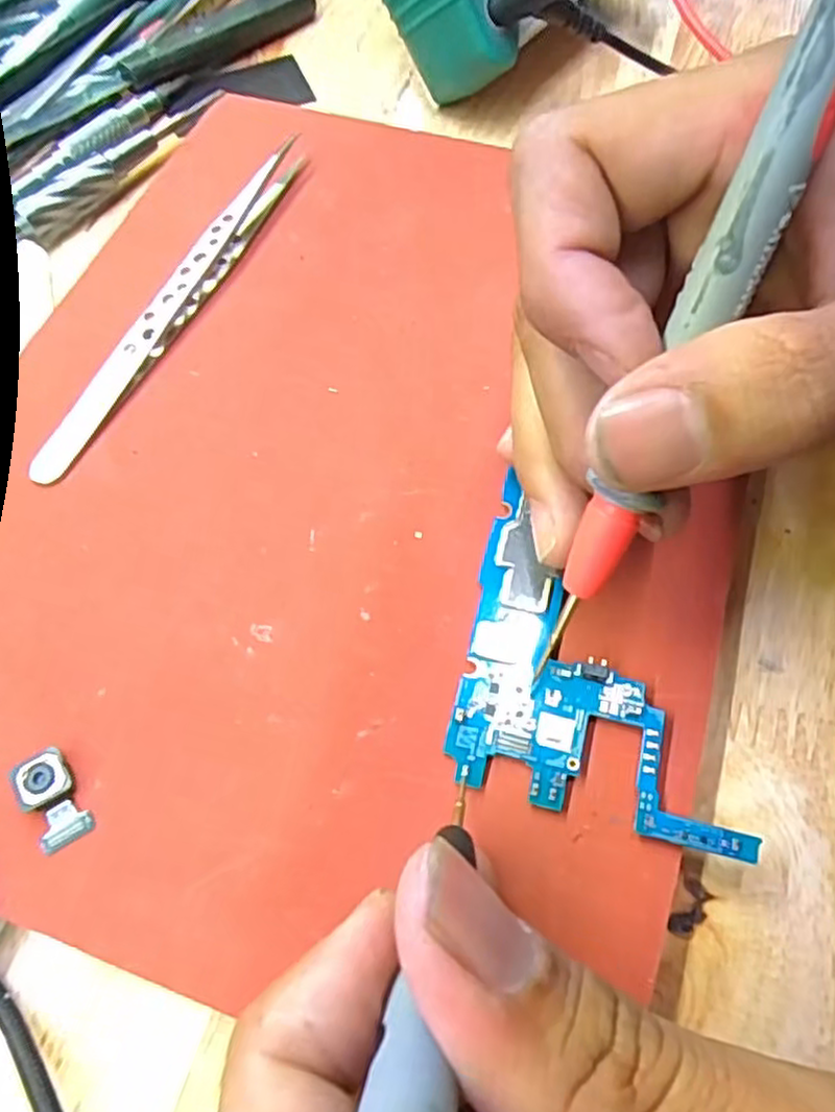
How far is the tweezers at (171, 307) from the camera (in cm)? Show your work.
Edge pixels: (290, 140), (37, 485)
True size across the line of sight ≈ 11.9 cm
Size in pixels = sqrt((290 - 37)^2 + (485 - 140)^2) = 428 px
Focal length ≈ 730 px
Distance from the camera = focal length * true size / size in pixels = 730 * 11.9 / 428 = 20.3 cm
